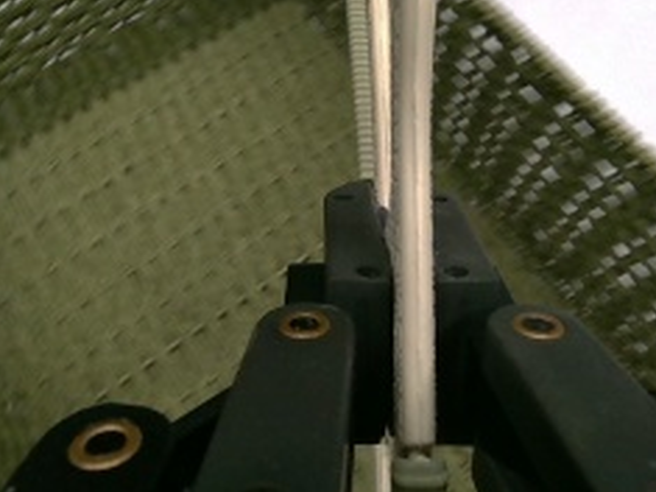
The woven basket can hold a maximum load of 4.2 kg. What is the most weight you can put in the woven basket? 4.2 kg at most.
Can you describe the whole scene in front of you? My gripper is over a green woven basket, with its floor and sides filling most of the view. A long, pale rod-like piece runs up the view in front of the gripper, with a thin ribbed strip behind it. A bright white area shows beyond the basket at the upper right.
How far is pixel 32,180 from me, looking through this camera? Close to 13.1 inches.
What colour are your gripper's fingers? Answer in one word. Black
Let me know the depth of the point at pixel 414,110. It's roughly 3.0 inches from the lens.
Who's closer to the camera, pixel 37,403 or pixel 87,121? The nearer one is pixel 37,403.
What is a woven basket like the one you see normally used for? It is normally used for storing or carrying things.
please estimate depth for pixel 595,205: Somewhere near 9.4 inches.
